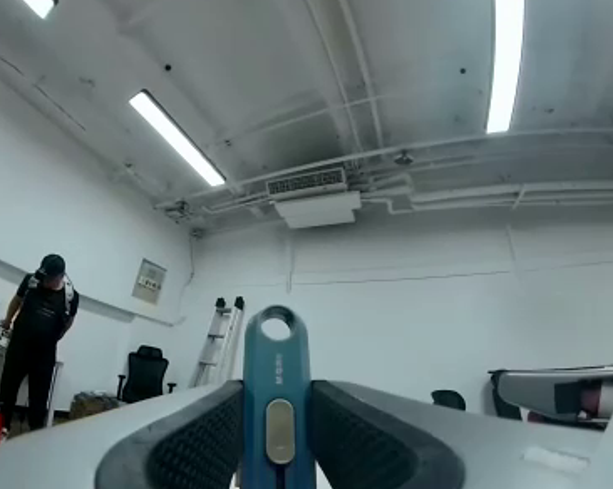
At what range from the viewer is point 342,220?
2.454 m

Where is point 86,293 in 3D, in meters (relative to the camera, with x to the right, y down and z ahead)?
(-2.057, 0.434, 1.830)

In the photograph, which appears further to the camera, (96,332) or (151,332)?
(151,332)

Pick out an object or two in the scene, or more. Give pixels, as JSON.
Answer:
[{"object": "utility knife", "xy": [277, 427]}]

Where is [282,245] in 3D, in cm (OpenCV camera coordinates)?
(-26.4, 0.7, 277.0)

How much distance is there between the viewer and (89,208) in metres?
1.903

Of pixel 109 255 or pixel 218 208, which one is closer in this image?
pixel 109 255

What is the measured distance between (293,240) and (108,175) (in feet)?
6.783

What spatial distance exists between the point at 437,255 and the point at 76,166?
10.990 feet

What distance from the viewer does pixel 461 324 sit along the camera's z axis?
1.804 meters

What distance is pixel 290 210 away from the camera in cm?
237.1

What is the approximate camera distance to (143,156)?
7.062 feet

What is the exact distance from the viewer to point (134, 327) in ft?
7.333

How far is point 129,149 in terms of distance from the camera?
2.058 m

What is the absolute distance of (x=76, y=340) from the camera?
1.679 meters

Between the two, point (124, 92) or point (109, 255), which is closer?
point (124, 92)

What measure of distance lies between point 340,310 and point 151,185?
235.6cm

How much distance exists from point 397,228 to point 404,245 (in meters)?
0.171
